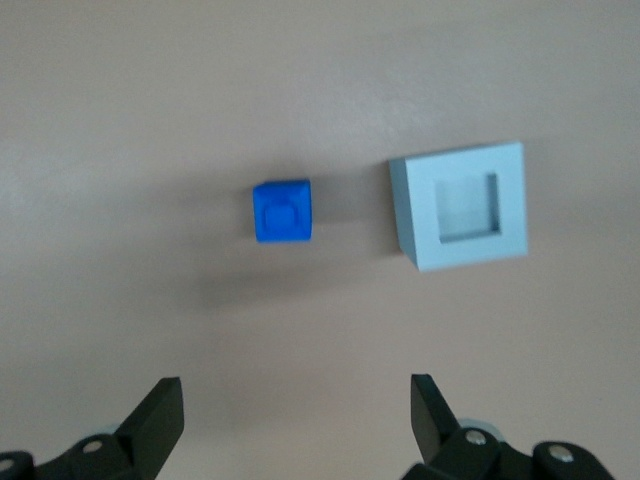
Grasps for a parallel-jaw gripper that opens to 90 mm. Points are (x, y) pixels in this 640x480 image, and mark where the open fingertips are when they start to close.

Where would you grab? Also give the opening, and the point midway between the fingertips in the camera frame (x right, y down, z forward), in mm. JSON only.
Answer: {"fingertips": [[245, 211], [323, 210]], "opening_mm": 68, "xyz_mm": [-34, -26, 335]}

